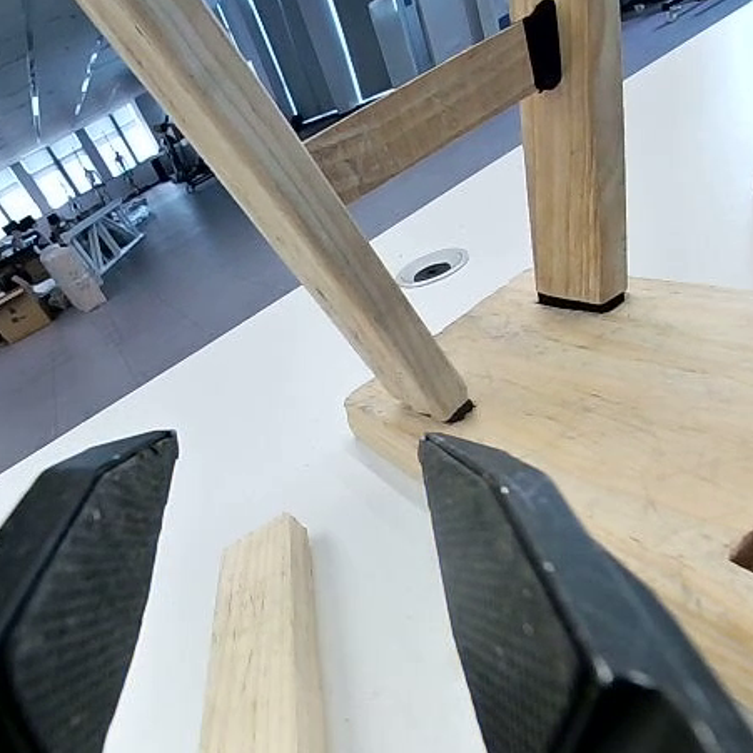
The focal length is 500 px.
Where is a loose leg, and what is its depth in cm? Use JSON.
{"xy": [267, 663], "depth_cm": 16.4}
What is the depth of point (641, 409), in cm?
17.5
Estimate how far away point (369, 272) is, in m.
0.17
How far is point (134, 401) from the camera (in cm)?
44.5
